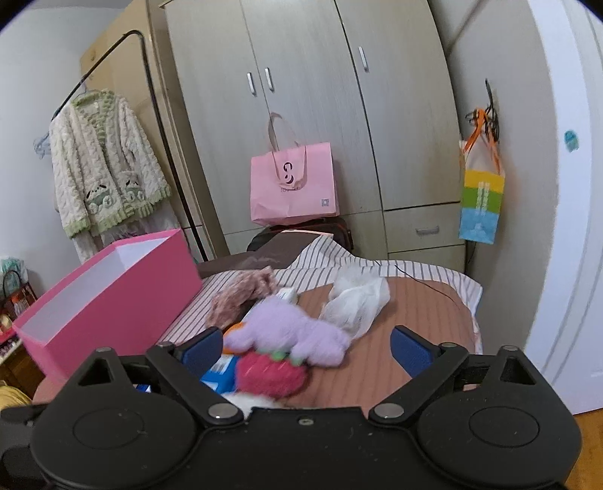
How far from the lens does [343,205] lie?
107.1cm

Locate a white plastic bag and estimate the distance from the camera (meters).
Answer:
(358, 298), 0.282 meters

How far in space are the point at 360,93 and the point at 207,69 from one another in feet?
2.02

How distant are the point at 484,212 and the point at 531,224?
14.2cm

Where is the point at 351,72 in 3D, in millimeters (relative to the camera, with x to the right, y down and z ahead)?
(162, -690, 816)

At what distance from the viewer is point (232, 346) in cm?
24.0

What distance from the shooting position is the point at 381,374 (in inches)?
9.34

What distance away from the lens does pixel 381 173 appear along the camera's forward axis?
98.1cm

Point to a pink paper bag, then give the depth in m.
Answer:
[294,185], 0.935 m

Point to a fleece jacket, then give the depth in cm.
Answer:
(106, 170), 92.7 cm

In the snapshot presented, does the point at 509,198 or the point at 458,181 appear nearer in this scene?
the point at 509,198

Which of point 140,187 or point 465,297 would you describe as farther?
point 140,187

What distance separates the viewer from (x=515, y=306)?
553mm

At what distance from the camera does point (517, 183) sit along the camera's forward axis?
48.4cm

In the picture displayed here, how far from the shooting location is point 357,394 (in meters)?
0.22

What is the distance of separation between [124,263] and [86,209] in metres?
0.72

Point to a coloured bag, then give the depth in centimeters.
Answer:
(481, 204), 56.6 centimeters

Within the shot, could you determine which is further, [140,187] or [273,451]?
[140,187]

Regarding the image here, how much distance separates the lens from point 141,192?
113.3 centimetres

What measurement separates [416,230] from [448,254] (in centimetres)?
19.1

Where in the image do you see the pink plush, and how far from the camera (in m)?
(271, 373), 0.222 m

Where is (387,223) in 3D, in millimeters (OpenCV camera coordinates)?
(327, -174, 1074)
